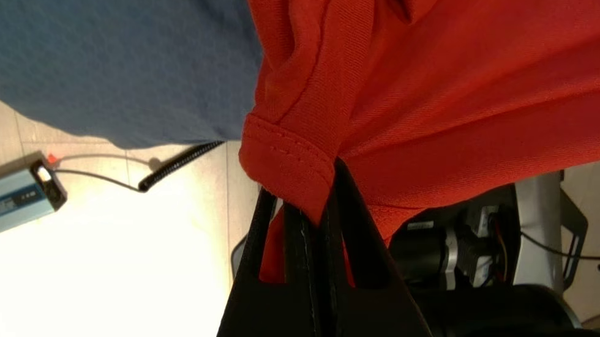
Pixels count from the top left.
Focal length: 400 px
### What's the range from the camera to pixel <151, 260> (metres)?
Estimated at 0.878 metres.

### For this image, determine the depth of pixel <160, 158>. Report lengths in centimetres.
I'd estimate 80.2 centimetres.

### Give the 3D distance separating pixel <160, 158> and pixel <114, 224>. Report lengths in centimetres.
It comes to 18.6 centimetres.

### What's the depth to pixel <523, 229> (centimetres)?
65.5 centimetres, roughly.

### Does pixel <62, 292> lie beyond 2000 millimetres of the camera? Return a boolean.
false

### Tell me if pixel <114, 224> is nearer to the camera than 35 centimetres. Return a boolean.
false

